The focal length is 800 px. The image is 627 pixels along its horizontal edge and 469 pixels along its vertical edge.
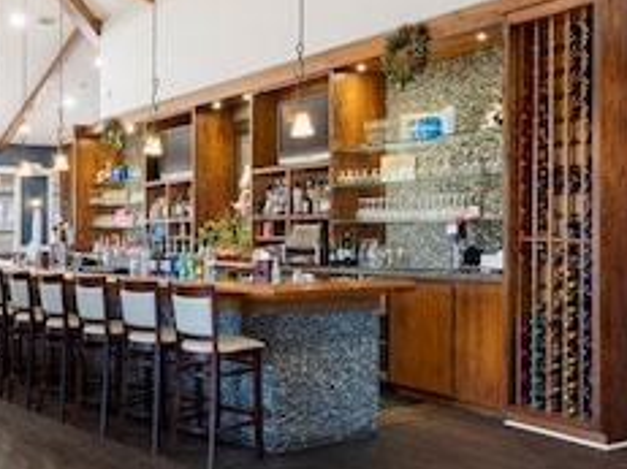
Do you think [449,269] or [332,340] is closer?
[332,340]

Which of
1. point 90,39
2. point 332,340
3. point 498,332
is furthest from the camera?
point 90,39

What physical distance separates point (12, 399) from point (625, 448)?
4.23 metres

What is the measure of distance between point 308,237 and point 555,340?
2658 mm

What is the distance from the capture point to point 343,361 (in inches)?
203

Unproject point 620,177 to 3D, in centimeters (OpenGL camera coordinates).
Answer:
(184, 37, -547)

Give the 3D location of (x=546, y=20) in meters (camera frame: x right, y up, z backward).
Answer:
(1.49, 1.44, -5.71)

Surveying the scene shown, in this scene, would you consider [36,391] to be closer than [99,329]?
No

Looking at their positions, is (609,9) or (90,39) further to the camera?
(90,39)

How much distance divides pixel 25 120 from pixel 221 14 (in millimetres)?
8717

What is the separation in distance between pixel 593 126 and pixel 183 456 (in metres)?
3.25

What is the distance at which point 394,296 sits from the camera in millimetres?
6803

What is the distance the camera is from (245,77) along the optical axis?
28.1 ft

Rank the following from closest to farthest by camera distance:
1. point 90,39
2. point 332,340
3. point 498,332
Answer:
point 332,340 → point 498,332 → point 90,39

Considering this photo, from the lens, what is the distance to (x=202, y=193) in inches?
361

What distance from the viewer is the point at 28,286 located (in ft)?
19.2

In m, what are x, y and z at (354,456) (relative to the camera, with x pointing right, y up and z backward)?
(0.19, -1.28, -4.84)

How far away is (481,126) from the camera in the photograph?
6727 millimetres

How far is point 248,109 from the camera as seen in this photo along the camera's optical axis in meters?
8.90

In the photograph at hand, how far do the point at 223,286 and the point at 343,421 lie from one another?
123 cm

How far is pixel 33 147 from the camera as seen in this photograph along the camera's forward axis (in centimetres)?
1790

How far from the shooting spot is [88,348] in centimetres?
646

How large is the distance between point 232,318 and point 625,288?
2461 mm
